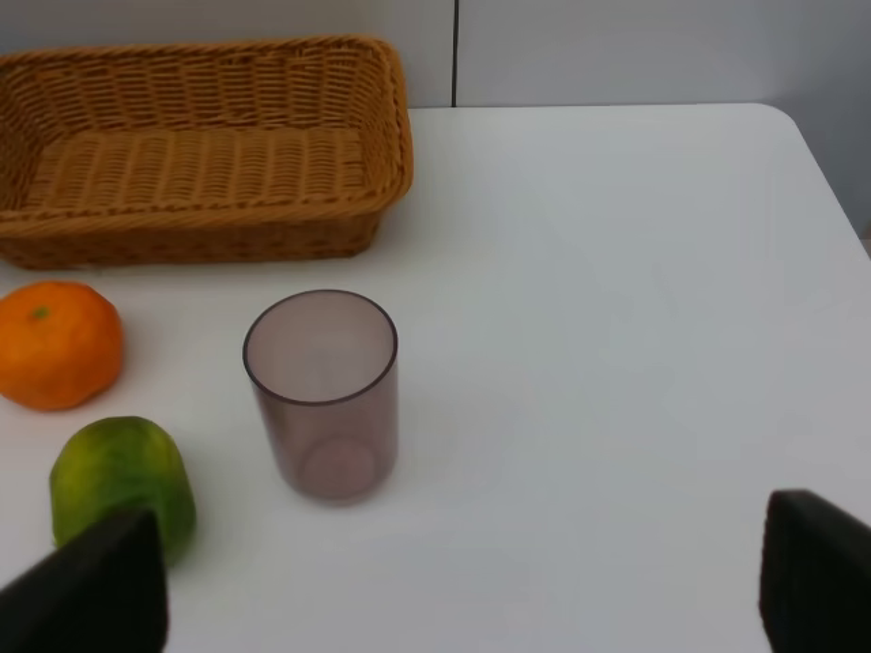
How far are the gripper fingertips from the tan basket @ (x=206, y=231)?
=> ~42 cm.
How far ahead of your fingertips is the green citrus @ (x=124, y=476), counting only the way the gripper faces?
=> ~22 cm.
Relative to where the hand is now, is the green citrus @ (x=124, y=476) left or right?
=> Left.
